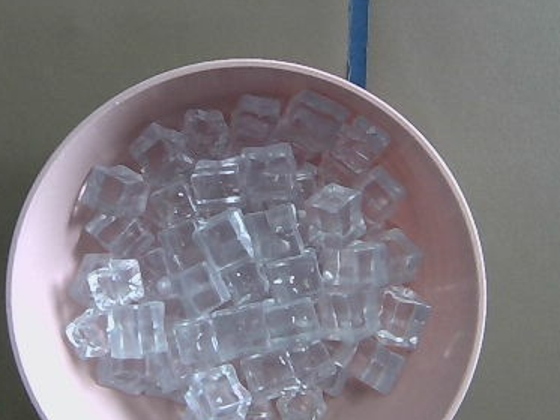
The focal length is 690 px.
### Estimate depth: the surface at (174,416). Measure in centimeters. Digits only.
35.5

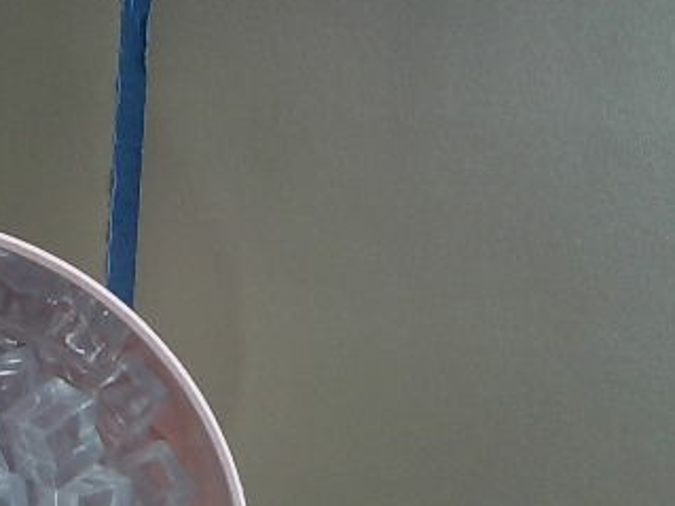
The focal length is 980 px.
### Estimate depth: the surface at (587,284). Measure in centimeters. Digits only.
37.6

